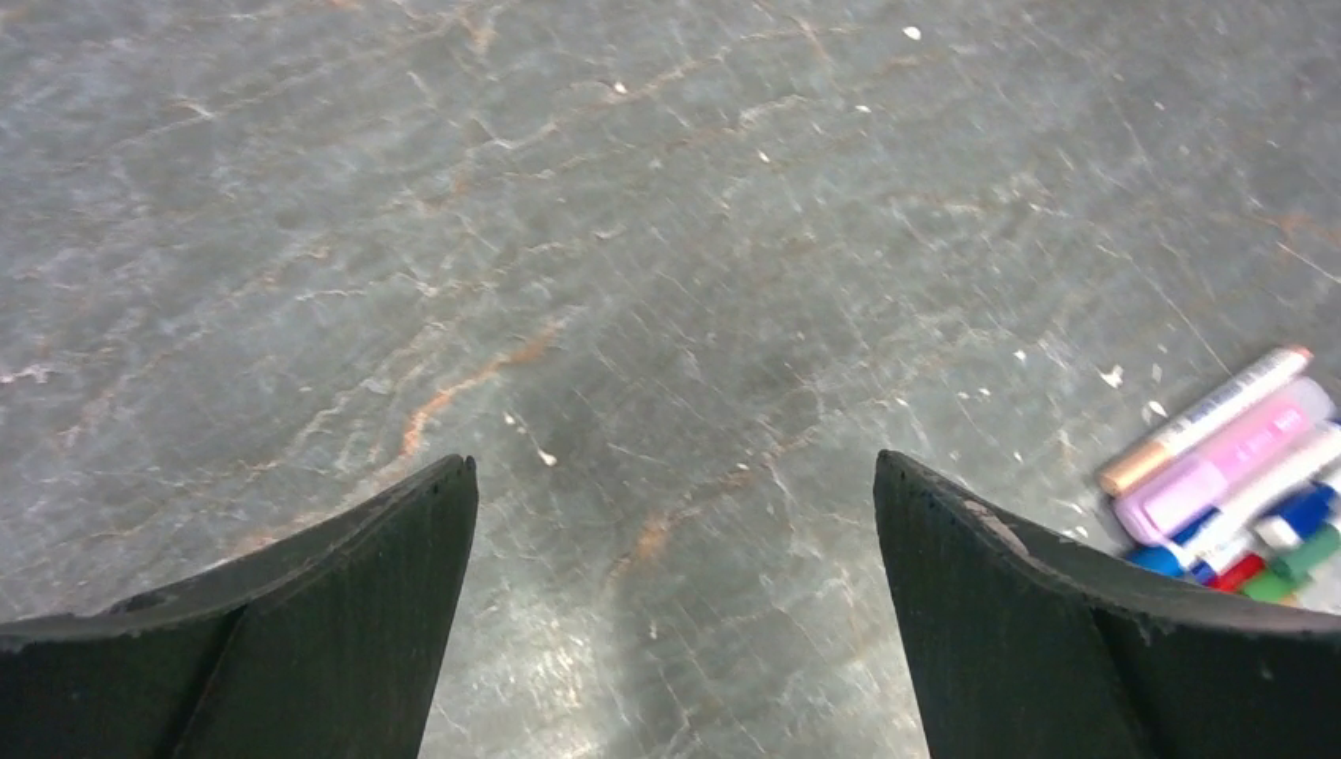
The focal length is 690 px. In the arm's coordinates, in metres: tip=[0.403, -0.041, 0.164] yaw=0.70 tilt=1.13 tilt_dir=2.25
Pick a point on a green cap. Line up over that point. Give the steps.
Green cap: pixel (1292, 565)
Going straight down, the gripper lands at: (662, 510)
Offset right in the picture ≈ 0.271 m
Offset up in the picture ≈ -0.024 m
Picture right, in the arm's axes = (cos(yaw), sin(yaw)) = (cos(0.70), sin(0.70)) = (0.765, 0.644)
Picture up, in the arm's axes = (-sin(yaw), cos(yaw)) = (-0.644, 0.765)
Move = offset right × picture right + offset up × picture up = 0.271 × (0.765, 0.644) + (-0.024) × (-0.644, 0.765) = (0.223, 0.156) m
New position = tip + move = (0.403, -0.041) + (0.223, 0.156) = (0.626, 0.115) m
Length of the move = √(0.223² + 0.156²) = 0.272 m
Lined up already (within 0.02 m)? 0.272 ≥ 0.02, so no
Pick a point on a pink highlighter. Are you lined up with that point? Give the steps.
Pink highlighter: pixel (1161, 506)
Going straight down, the gripper lands at: (662, 510)
Offset right in the picture ≈ 0.216 m
Offset up in the picture ≈ 0.001 m
Picture right, in the arm's axes = (cos(yaw), sin(yaw)) = (cos(0.70), sin(0.70)) = (0.765, 0.644)
Picture up, in the arm's axes = (-sin(yaw), cos(yaw)) = (-0.644, 0.765)
Move = offset right × picture right + offset up × picture up = 0.216 × (0.765, 0.644) + 0.001 × (-0.644, 0.765) = (0.165, 0.140) m
New position = tip + move = (0.403, -0.041) + (0.165, 0.140) = (0.568, 0.099) m
Length of the move = √(0.165² + 0.140²) = 0.216 m
Lined up (within 0.02 m)? 0.216 ≥ 0.02, so no
